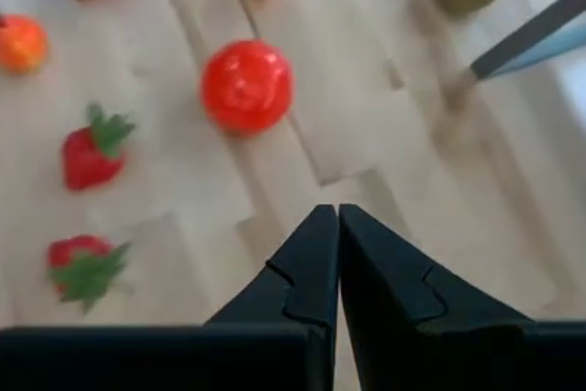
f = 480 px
Tell me how wide the red ball near column 248, row 72 is.
5.2 centimetres.
So how far away from us is the red ball near column 248, row 72 in this picture?
26.3 centimetres.
